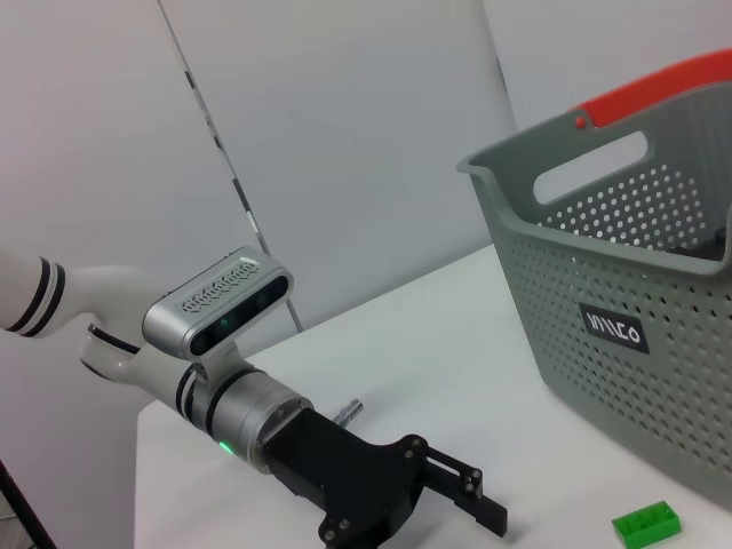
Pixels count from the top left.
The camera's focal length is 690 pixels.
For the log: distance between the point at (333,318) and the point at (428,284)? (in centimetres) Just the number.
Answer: 13.3
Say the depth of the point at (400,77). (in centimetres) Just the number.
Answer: 89.6
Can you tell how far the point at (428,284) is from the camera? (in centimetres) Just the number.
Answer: 89.7
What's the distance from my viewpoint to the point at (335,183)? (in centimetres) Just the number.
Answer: 90.6
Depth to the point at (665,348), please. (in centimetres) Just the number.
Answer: 36.3
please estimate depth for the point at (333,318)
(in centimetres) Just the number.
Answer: 91.1
